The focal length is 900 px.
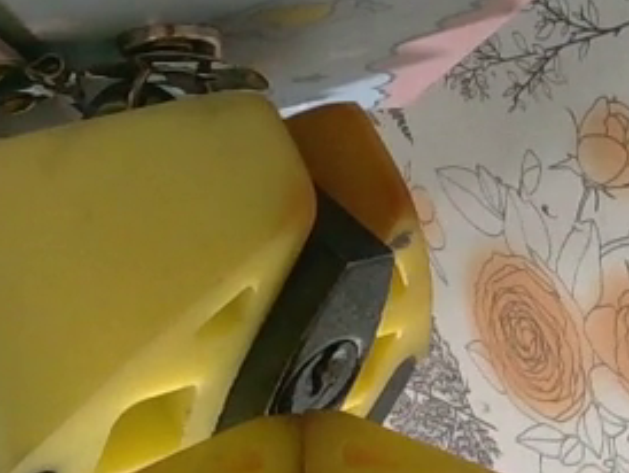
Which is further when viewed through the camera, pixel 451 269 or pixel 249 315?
pixel 451 269

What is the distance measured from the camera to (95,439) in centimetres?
8.1

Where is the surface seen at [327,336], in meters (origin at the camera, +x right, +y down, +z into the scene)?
(0.001, 0.009, 0.089)

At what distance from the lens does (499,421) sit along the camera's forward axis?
0.229 meters

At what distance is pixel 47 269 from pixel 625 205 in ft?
0.389

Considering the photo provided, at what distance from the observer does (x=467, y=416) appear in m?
0.243

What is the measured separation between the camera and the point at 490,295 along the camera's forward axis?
8.48 inches

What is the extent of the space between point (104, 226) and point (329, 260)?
0.021 meters

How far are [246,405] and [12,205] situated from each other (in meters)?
0.030

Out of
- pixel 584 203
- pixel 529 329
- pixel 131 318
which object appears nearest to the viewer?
pixel 131 318

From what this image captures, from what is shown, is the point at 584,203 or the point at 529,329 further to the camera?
the point at 529,329

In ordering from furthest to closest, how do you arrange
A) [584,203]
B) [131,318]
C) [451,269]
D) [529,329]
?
1. [451,269]
2. [529,329]
3. [584,203]
4. [131,318]

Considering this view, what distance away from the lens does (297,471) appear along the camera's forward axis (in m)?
0.080

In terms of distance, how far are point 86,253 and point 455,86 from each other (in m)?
0.138

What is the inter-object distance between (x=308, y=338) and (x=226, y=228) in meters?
0.014

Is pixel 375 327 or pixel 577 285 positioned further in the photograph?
pixel 577 285

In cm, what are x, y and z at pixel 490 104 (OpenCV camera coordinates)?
(3.8, -2.9, 19.4)

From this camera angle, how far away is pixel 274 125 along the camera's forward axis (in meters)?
0.084

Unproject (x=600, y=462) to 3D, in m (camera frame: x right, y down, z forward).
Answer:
(0.060, 0.047, 0.197)

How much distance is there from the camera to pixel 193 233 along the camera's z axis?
0.081m

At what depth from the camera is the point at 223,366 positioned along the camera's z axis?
87mm

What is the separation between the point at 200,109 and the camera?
0.275 feet
